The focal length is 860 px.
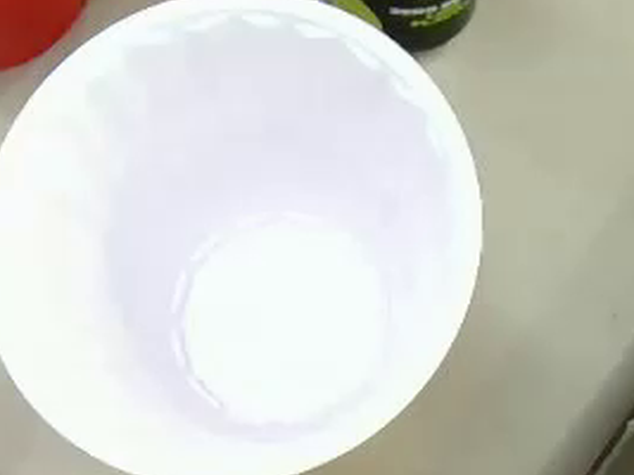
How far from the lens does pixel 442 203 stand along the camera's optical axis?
166 millimetres

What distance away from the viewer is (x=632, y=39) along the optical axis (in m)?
0.281

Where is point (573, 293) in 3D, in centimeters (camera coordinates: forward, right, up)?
(25.9, 7.9, -1.7)

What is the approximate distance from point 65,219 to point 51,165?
13mm

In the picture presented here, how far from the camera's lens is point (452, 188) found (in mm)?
163

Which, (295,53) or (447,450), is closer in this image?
(295,53)

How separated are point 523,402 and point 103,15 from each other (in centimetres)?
19.6

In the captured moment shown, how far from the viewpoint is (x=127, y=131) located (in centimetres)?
19.2

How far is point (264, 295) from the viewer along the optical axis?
0.262 meters

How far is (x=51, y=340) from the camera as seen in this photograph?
17.2 centimetres

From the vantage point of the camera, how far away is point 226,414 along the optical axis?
25.0cm

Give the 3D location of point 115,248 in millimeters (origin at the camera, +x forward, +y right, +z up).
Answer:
(213, -51, -2)

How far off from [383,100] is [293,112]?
0.033 metres

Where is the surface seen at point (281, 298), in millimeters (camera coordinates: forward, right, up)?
(261, -11, -18)

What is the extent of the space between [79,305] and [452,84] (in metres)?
0.148

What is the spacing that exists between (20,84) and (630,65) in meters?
0.213

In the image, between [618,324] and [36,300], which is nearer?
[36,300]

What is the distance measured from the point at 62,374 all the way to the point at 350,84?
0.084 meters

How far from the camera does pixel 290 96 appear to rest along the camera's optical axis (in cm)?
19.7

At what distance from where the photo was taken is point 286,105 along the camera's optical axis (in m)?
0.202
